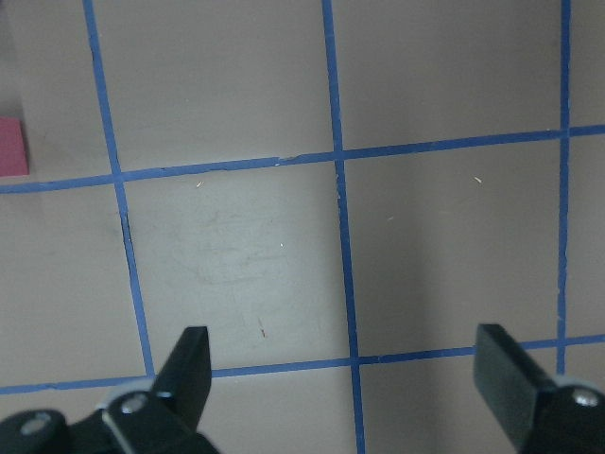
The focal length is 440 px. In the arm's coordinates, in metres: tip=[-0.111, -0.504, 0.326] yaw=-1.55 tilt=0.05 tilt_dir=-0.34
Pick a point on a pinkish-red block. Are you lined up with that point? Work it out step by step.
Pinkish-red block: at (13, 161)
Where the gripper would land: (323, 211)
Offset right in the image ≈ -0.321 m
Offset up in the image ≈ 0.061 m
Image right, in the arm's axes = (cos(yaw), sin(yaw)) = (cos(-1.55), sin(-1.55)) = (0.021, -1.000)
Image up, in the arm's axes = (-sin(yaw), cos(yaw)) = (1.000, 0.021)
Move = offset right · image right + offset up · image up = -0.321 · (0.021, -1.000) + 0.061 · (1.000, 0.021) = (0.054, 0.322) m
Target = tip + move = (-0.111, -0.504) + (0.054, 0.322) = (-0.057, -0.182) m
Length of the move = √(0.054² + 0.322²) = 0.326 m
Lined up (within 0.02 m)? 0.326 ≥ 0.02, so no
